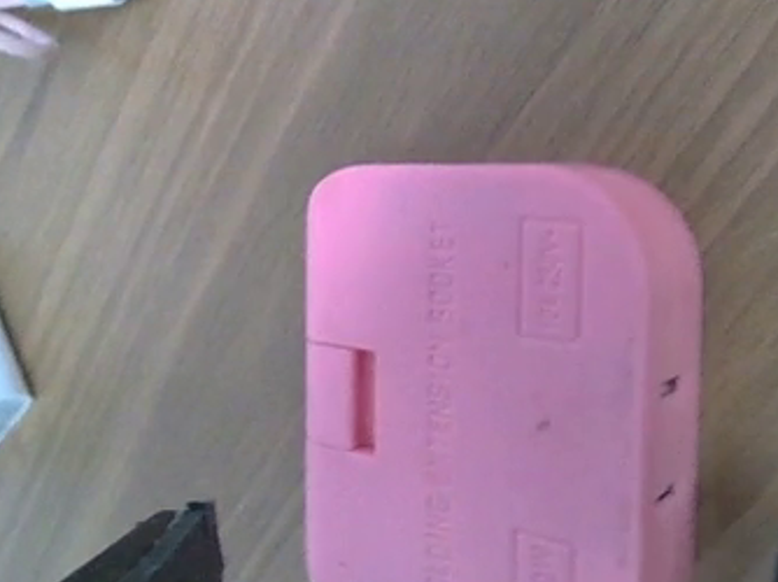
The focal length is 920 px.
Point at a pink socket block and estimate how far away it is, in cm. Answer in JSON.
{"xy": [506, 308], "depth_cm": 11.0}
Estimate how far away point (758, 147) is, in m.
0.109
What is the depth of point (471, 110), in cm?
13.2
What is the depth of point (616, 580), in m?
0.102
